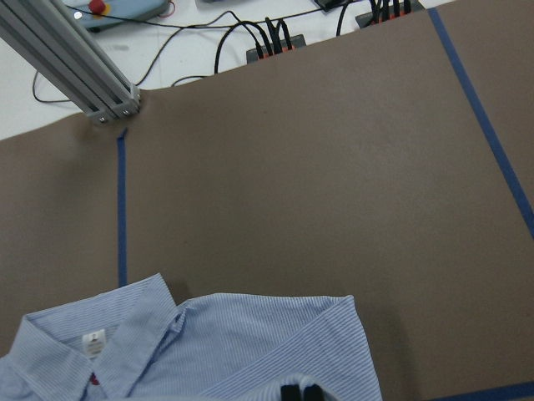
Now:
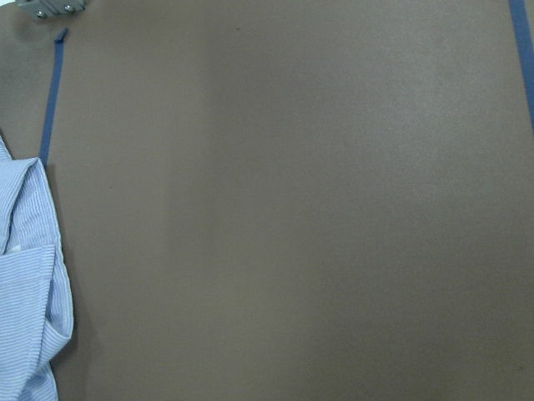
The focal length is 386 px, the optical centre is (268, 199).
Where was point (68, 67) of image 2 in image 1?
[132, 157]
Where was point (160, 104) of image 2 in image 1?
[215, 174]
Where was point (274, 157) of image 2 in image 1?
[314, 199]
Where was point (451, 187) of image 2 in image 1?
[449, 199]
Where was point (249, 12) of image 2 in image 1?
[272, 99]
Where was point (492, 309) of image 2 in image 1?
[500, 278]
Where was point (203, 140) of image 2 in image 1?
[255, 195]
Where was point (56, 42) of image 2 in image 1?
[118, 139]
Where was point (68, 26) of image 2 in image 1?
[127, 126]
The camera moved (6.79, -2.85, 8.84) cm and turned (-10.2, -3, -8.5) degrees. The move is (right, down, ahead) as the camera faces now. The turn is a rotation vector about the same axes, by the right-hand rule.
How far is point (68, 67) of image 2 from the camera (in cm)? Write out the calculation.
Match in image 1: (132, 157)
Lens distortion: small
Corrected for the turn = (132, 157) rotated by (10.2, 3, 8.5) degrees = (162, 68)
Disparity in x = 162 - 68 = 94 px
Pixels from centre = 162 - 268 = -106 px
Depth = (focal length * move right - pixels from centre * move ahead) / disparity = (386 * 6.79 - (-106) * 8.84) / 94 = (2620.94 - (-937.04)) / 94 = 3557.98 / 94 = 37.9 cm
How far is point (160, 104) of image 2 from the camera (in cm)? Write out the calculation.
Match in image 1: (215, 174)
Lens distortion: small
Corrected for the turn = (215, 174) rotated by (10.2, 3, 8.5) degrees = (244, 98)
Disparity in x = 244 - 160 = 84 px
Pixels from centre = 244 - 268 = -24 px
Depth = (focal length * move right - pixels from centre * move ahead) / disparity = (386 * 6.79 - (-24) * 8.84) / 84 = (2620.94 - (-212.16)) / 84 = 2833.1 / 84 = 33.7 cm
